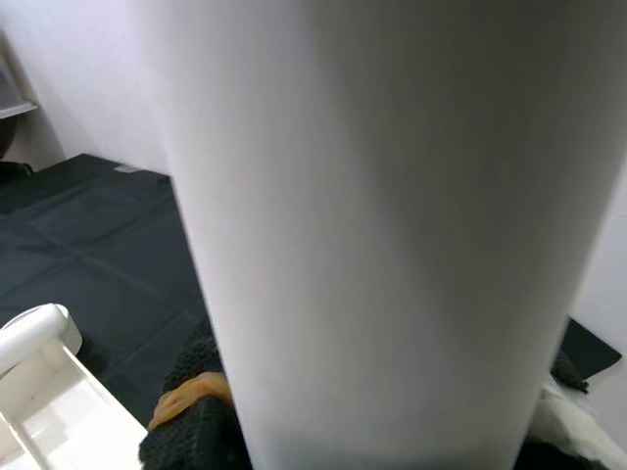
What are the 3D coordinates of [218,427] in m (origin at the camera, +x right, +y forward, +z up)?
(-0.015, 0.063, -0.031)

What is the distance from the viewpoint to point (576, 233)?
4.7cm

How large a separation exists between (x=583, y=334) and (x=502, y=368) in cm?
39.3

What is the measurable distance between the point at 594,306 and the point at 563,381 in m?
0.362

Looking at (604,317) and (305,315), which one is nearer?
(305,315)

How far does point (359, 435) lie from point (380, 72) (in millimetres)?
47

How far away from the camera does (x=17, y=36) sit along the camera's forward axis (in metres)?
0.789

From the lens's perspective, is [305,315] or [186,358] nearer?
[305,315]

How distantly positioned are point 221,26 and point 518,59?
0.090 feet

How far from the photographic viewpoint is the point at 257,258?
0.048m

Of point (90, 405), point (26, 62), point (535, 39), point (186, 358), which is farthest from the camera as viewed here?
point (26, 62)

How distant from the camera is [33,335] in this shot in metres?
0.290

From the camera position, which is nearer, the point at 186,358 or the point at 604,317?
the point at 186,358

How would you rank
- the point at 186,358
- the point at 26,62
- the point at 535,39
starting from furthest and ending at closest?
the point at 26,62, the point at 186,358, the point at 535,39

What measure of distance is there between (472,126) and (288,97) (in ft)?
0.058

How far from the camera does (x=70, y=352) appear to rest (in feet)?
0.980

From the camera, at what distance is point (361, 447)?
5.7 cm

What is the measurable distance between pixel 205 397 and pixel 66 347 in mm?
295

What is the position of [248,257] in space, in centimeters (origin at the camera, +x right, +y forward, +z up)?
(-0.8, 4.8, -0.3)

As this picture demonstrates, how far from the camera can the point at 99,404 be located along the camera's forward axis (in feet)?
0.884

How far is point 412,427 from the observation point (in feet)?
0.179

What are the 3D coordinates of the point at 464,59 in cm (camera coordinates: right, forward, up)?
(1.4, 3.5, 1.5)

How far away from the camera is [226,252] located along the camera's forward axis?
5.0cm
